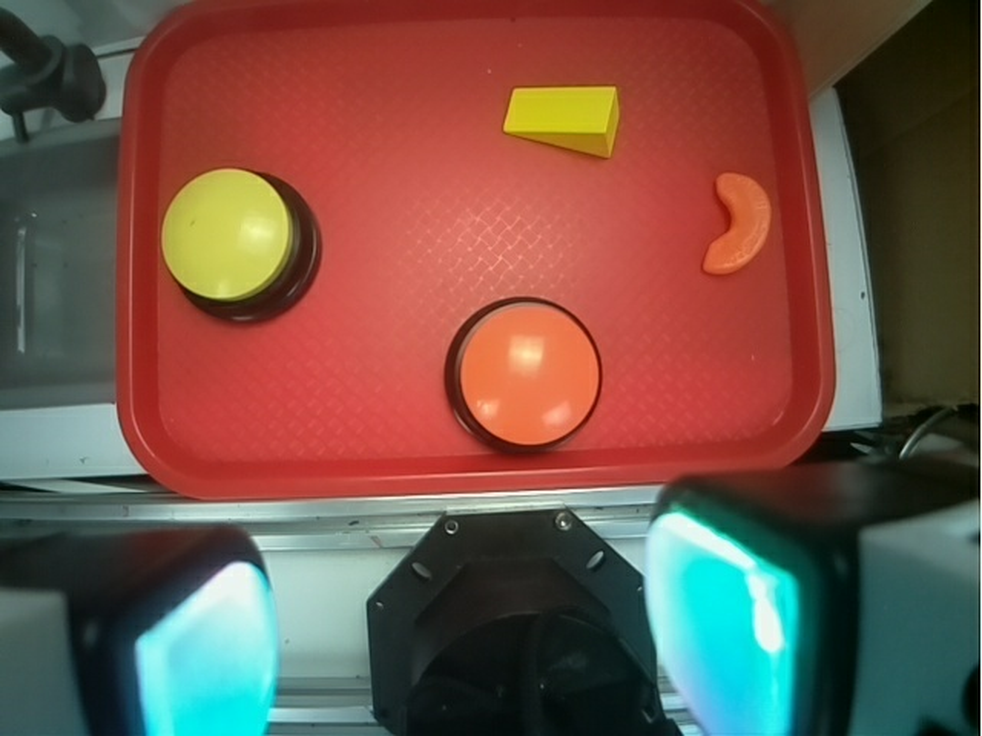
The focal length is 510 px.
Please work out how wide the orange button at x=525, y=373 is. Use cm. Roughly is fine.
approx. 8 cm
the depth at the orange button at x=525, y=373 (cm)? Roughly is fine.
approx. 25 cm
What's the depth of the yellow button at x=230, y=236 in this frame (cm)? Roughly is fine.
approx. 25 cm
